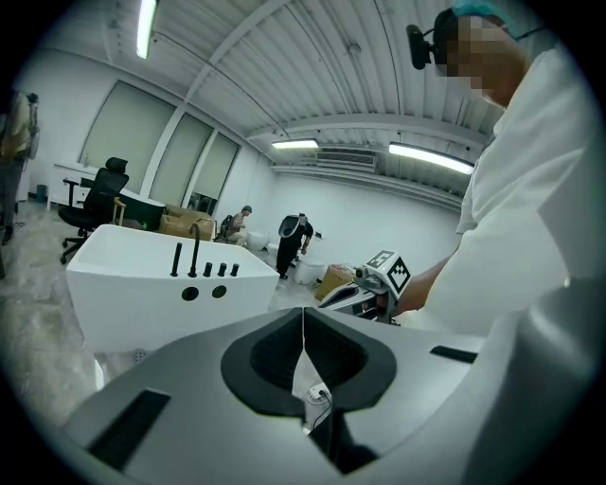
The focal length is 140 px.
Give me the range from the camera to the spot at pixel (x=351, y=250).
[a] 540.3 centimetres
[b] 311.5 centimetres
[b]
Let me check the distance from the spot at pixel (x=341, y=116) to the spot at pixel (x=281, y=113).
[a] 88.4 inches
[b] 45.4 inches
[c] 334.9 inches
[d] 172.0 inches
[b]
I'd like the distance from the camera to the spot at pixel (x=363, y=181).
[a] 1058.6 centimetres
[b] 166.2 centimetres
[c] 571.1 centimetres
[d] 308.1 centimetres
[d]
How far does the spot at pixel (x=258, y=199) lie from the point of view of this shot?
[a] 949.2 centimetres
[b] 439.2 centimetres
[b]
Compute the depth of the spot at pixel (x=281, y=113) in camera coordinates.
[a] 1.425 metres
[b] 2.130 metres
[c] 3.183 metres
[b]
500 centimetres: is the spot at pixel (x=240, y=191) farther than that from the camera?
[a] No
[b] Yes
[a]
